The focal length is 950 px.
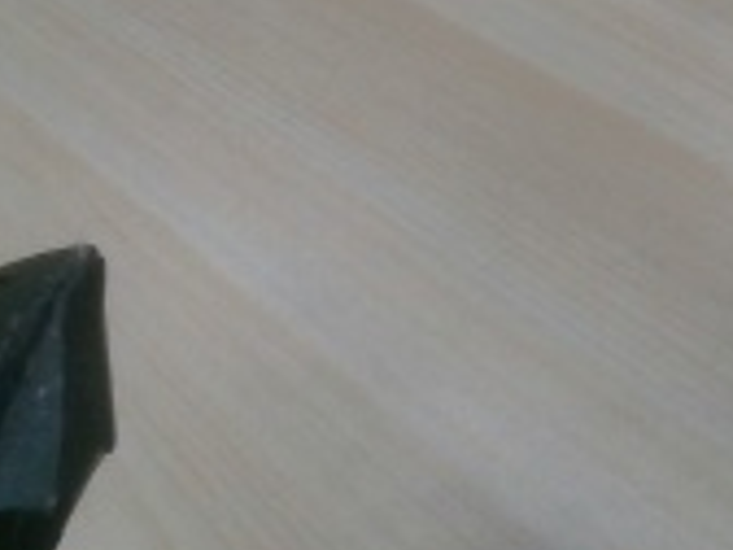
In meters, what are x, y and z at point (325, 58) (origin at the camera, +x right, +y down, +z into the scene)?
(-0.009, -0.049, 0.214)

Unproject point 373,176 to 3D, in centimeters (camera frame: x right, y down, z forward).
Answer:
(0.1, -2.0, 19.4)

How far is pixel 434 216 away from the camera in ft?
0.614

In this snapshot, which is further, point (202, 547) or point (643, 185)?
point (643, 185)

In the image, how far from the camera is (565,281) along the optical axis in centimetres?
17.6

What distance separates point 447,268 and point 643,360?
0.040 m

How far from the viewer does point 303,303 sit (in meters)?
0.180

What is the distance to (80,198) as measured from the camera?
0.200m

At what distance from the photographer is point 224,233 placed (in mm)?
191

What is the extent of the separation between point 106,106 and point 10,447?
0.148 m

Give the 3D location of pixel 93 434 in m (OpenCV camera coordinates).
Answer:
(-0.028, 0.016, 0.098)

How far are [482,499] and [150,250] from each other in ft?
0.269

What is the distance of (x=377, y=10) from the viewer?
0.726ft

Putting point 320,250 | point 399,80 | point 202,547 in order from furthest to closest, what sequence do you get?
point 399,80, point 320,250, point 202,547

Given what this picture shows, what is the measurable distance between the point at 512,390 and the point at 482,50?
0.275 ft

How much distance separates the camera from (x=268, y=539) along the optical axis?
0.156 m

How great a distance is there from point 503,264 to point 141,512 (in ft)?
0.256

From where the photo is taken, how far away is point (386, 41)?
0.705 ft

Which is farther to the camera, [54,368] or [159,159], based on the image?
[159,159]

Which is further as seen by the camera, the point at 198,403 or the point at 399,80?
the point at 399,80

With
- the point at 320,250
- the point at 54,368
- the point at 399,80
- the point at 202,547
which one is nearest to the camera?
the point at 54,368

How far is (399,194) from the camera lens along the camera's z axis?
191 mm

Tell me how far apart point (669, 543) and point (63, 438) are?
100 mm
